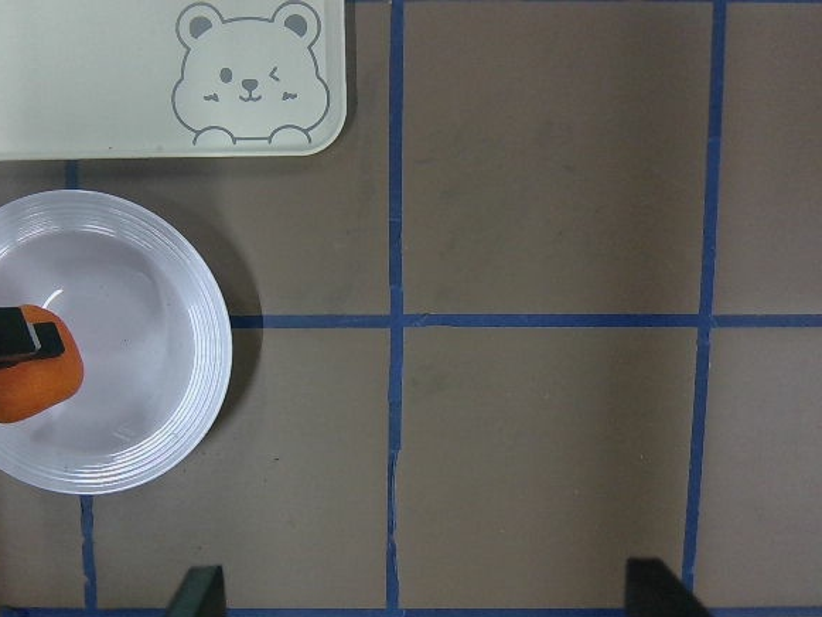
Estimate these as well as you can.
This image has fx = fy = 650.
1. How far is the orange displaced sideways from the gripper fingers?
23.5 cm to the left, roughly.
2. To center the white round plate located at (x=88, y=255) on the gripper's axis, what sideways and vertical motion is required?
The gripper should go 22.0 cm to the left and 9.0 cm up.
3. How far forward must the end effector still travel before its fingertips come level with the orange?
Estimated 24.1 cm.
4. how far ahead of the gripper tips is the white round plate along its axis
That'd be 32.7 cm.
